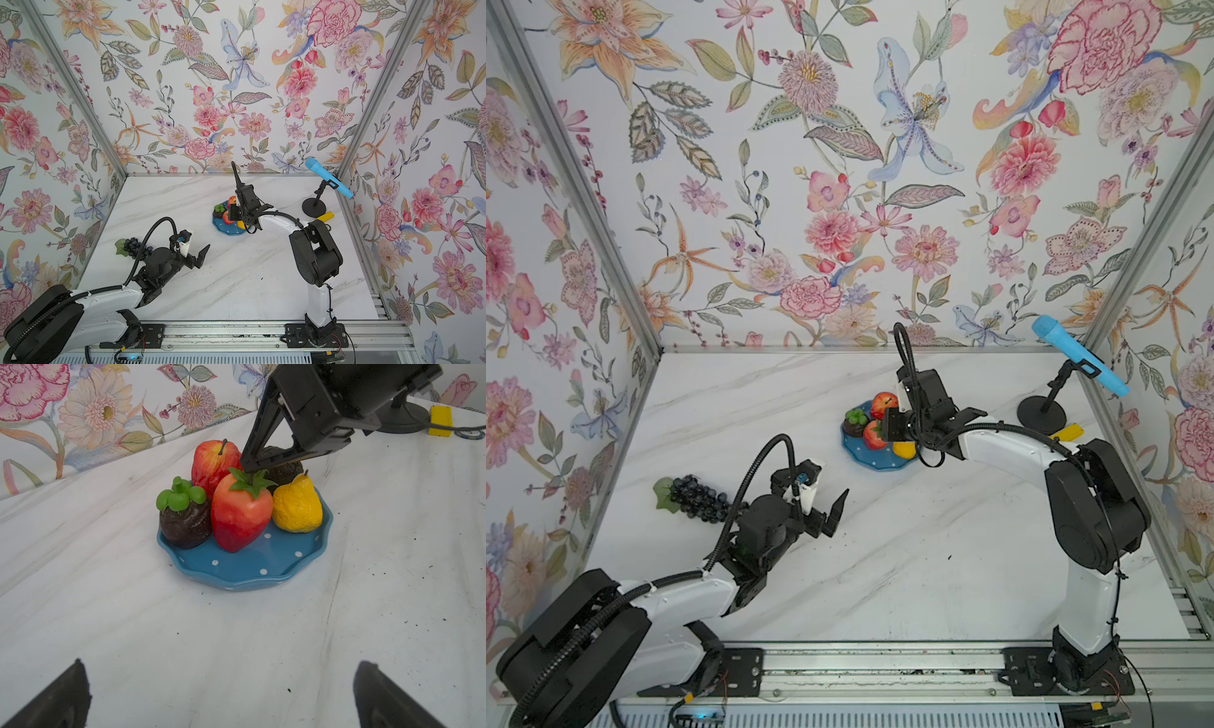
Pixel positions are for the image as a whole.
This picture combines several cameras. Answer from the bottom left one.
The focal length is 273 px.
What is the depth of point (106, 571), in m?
0.298
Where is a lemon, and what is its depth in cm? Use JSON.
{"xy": [296, 505], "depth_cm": 27.1}
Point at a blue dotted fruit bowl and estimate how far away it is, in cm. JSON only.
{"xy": [253, 578], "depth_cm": 24.8}
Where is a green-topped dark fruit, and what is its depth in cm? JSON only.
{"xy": [184, 520], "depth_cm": 26.6}
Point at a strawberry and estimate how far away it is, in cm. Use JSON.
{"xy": [240, 515], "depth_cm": 25.3}
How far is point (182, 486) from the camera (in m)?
0.269
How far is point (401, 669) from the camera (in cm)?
20.4
